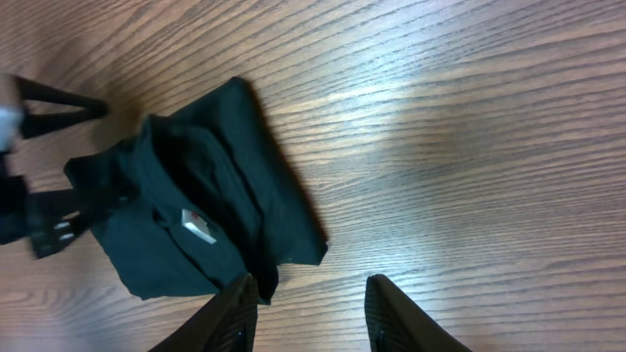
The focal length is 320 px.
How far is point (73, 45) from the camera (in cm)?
31.8
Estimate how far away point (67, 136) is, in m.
0.36
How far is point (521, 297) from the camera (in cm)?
25.8
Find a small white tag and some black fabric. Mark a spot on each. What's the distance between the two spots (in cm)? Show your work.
Small white tag: at (194, 223), depth ~ 26.6 cm
Black fabric: at (202, 165), depth ~ 27.0 cm
Offset in the image plane ~ 4.9 cm
Depth offset = 27.0 - 26.6 = 0.4 cm
Total distance = sqrt(offset in the image plane**2 + depth offset**2) = sqrt(4.9**2 + 0.4**2) = 4.9 cm
